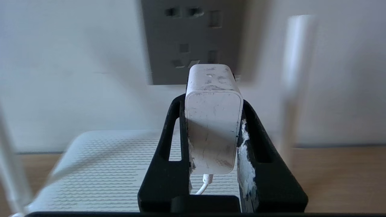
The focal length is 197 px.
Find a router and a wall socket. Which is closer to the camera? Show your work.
Router: at (99, 168), depth: about 21.8 cm
Wall socket: at (193, 39), depth: about 16.7 cm
Compare the depths: 16.7 < 21.8
Closer: wall socket
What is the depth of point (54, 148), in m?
0.25
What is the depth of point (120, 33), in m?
0.17
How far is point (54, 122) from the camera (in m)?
0.23
